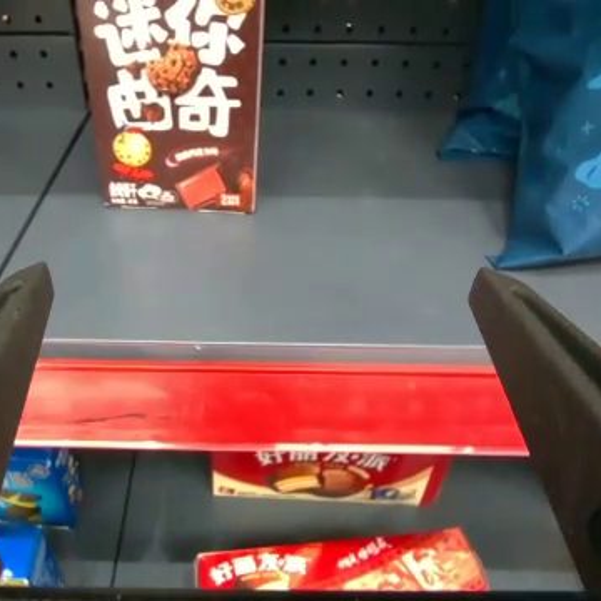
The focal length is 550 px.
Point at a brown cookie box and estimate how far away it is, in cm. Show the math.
Pixel: (171, 101)
Edge pixels: (92, 106), (259, 106)
Apparent size = 259 - 92 = 167 px
Actual size ≈ 9.2 cm
Distance = focal length · actual size / apparent size = 550 · 9.2 / 167 = 30.3 cm
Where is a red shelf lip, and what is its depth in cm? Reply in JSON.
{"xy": [229, 401], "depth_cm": 23.5}
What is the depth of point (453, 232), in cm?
31.8
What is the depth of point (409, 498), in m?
0.62
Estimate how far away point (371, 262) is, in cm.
29.2
